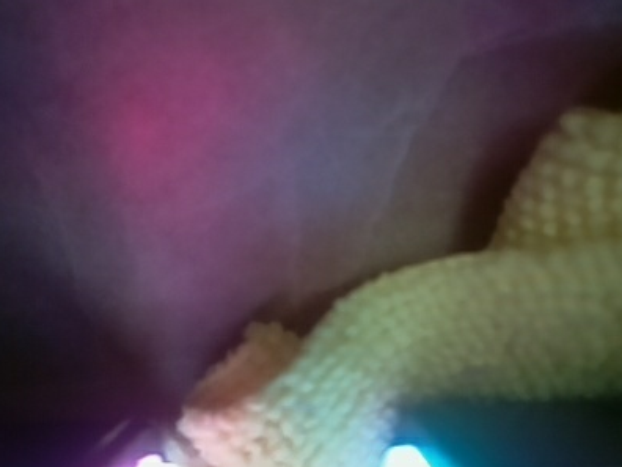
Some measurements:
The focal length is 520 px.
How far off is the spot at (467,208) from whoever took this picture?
Approx. 8.4 centimetres.
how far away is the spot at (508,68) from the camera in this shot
Approx. 8.1 centimetres.
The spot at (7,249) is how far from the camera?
Approx. 7.7 centimetres.
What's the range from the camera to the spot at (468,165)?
Approx. 8.3 centimetres.
